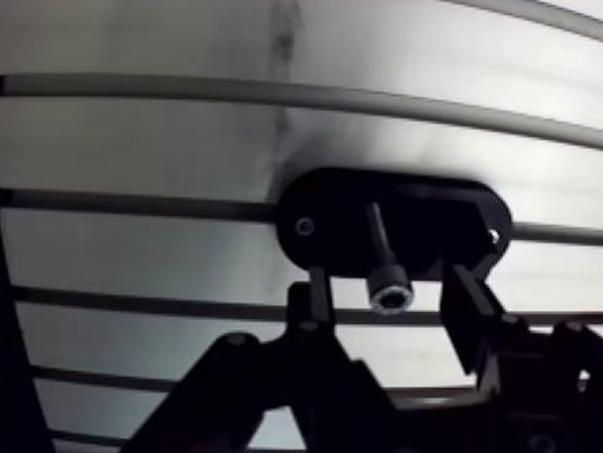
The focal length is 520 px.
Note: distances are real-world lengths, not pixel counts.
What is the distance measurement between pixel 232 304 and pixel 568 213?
6.62 inches

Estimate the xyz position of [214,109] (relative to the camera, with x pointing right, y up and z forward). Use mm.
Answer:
(-33, 45, 196)

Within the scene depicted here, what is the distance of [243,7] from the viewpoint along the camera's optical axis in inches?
7.07

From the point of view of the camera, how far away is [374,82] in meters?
0.196

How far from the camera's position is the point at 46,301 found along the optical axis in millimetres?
229

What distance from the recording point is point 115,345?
240 millimetres

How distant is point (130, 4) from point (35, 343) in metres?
0.171

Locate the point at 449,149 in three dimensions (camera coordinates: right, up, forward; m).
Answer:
(0.062, 0.032, 0.211)

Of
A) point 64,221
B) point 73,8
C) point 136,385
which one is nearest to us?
point 73,8

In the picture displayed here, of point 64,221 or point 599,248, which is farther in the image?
point 599,248

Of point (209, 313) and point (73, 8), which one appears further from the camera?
point (209, 313)

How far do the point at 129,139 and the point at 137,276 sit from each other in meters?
0.063

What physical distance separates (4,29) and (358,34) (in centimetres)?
14.0

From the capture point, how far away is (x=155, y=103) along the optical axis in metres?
0.193

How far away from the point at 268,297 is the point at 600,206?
170 millimetres

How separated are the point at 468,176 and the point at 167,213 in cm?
13.0

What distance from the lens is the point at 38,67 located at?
0.592 feet

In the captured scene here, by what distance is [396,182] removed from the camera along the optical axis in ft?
0.683

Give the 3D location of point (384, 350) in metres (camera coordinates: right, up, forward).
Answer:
(0.041, -0.062, 0.253)

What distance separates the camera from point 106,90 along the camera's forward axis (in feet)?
0.636

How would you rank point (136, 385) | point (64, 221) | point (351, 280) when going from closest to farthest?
point (64, 221)
point (351, 280)
point (136, 385)

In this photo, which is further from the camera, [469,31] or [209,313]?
[209,313]

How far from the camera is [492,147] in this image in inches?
8.36
